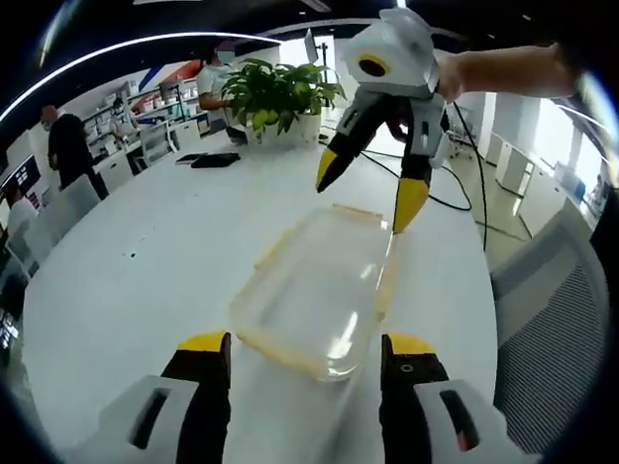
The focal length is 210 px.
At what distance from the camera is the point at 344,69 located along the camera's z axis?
4.018 meters

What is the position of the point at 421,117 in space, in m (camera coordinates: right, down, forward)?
(0.096, -0.100, 0.142)

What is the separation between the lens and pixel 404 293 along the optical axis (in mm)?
230

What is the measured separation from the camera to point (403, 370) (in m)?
0.065

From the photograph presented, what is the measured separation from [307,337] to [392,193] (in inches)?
13.33

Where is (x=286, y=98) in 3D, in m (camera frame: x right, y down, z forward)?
(-0.067, -0.400, 0.533)

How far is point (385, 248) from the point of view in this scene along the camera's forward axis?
290mm

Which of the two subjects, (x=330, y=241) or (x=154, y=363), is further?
(x=330, y=241)

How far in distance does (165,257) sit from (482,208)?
277.0 centimetres

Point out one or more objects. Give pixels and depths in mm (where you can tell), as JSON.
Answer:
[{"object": "container", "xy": [316, 291], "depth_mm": 240}, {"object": "chair", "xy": [549, 322]}]

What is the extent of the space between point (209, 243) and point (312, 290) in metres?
0.184

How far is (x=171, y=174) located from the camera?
1.926ft

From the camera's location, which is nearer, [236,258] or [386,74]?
[386,74]

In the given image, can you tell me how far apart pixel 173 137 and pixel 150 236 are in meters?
2.923

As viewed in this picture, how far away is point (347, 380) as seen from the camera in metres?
0.158

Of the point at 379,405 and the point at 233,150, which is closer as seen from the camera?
the point at 379,405

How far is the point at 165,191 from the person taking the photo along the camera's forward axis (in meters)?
0.487

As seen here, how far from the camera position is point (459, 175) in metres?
2.480
